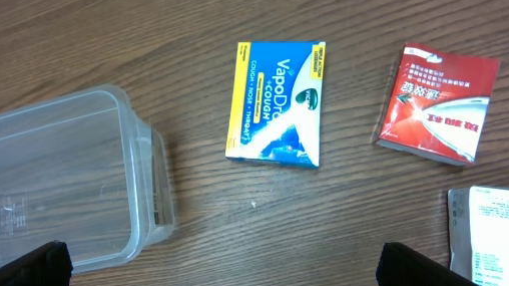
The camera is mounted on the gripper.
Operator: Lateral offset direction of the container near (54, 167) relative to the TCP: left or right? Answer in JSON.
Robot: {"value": "left"}
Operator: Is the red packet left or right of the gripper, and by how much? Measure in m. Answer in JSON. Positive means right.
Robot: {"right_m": 0.177}
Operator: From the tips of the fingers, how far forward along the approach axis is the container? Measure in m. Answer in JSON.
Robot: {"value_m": 0.242}
